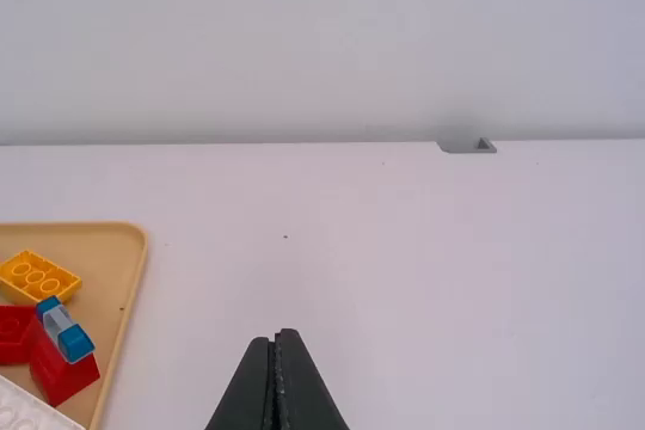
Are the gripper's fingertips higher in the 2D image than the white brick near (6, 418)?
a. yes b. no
a. yes
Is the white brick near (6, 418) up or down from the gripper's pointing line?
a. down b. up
a. down
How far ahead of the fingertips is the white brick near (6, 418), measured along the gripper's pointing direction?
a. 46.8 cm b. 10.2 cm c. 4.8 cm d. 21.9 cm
b. 10.2 cm
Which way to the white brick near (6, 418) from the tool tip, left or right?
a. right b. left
b. left
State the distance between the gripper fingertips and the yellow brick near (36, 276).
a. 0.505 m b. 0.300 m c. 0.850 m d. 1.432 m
b. 0.300 m
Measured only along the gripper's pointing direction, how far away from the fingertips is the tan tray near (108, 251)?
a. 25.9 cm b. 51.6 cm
a. 25.9 cm
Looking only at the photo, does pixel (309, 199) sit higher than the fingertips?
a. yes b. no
a. yes
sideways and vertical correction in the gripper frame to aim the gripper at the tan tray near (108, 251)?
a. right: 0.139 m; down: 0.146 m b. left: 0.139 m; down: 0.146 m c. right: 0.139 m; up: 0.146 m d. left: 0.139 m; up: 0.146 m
b. left: 0.139 m; down: 0.146 m
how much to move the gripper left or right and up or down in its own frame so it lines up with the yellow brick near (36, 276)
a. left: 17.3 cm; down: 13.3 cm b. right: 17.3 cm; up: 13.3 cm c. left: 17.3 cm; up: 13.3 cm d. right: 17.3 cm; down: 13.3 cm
a. left: 17.3 cm; down: 13.3 cm
